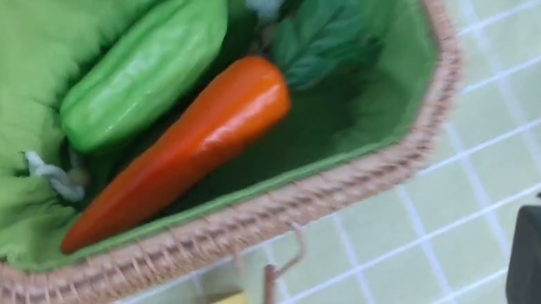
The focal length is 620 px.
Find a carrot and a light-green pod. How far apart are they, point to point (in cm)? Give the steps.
Carrot: pixel (185, 148), depth ≈ 33.2 cm
Light-green pod: pixel (144, 64), depth ≈ 35.0 cm
Difference in the image plane ≈ 5.3 cm
Depth difference = 35.0 − 33.2 = 1.8 cm
Straight-line distance = √(difference in the image plane² + depth difference²) = √(5.3² + 1.8²) = 5.6 cm
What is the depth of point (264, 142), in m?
0.403
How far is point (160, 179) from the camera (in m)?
0.330
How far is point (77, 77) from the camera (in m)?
0.370
